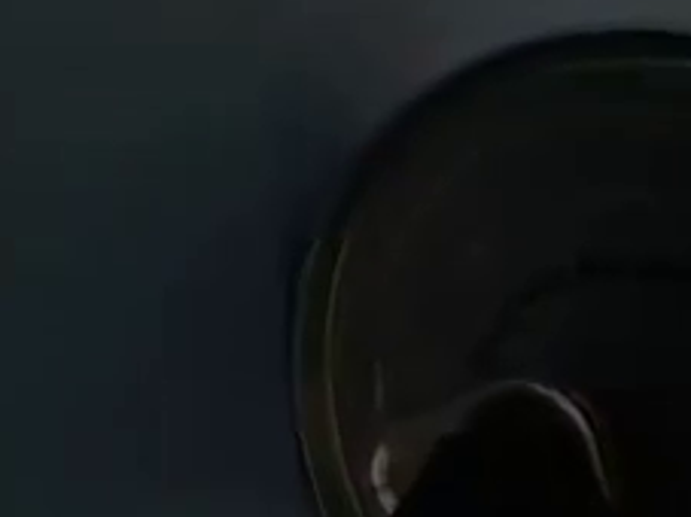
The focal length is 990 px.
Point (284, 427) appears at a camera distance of 127 mm.
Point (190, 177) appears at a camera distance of 112 mm.
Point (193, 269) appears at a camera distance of 114 mm.
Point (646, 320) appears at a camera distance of 110 mm.
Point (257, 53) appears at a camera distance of 118 mm.
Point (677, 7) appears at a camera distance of 197 mm.
